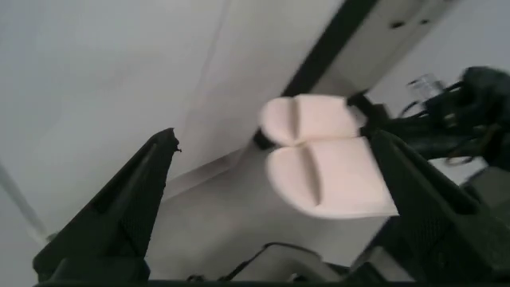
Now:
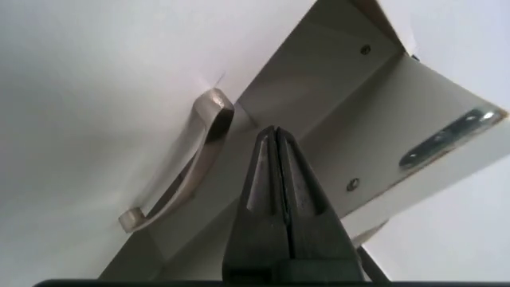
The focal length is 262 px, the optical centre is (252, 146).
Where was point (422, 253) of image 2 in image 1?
out of view
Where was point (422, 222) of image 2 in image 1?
out of view
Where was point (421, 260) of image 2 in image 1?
out of view
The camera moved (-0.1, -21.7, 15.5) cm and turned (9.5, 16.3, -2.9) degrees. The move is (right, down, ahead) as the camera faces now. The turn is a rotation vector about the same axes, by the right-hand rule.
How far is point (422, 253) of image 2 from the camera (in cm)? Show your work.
Match in image 1: out of view, so can't triangulate
Depth ≈ 119.7 cm
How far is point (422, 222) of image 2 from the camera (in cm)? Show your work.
Match in image 1: out of view, so can't triangulate
Depth ≈ 115.3 cm
